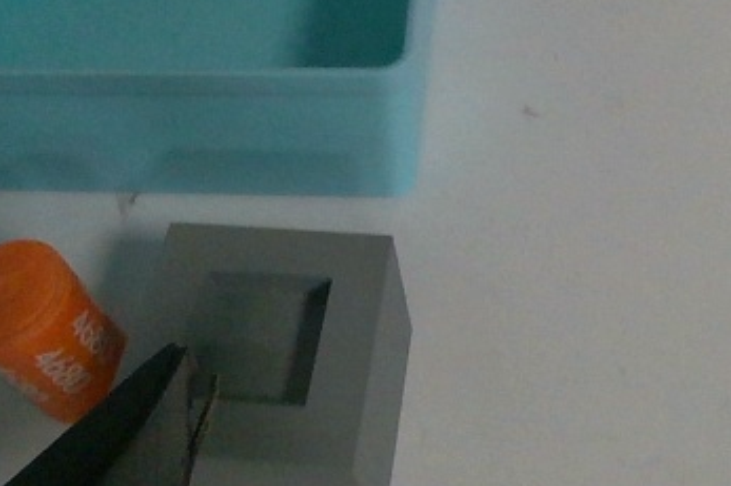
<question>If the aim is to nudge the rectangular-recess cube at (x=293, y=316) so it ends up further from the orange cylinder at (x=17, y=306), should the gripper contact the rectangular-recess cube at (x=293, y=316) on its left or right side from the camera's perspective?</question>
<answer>left</answer>
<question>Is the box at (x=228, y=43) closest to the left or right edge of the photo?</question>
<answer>left</answer>
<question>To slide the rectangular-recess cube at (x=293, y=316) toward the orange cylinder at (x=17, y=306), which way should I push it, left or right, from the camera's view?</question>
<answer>left</answer>
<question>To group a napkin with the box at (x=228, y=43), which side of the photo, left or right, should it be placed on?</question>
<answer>left</answer>
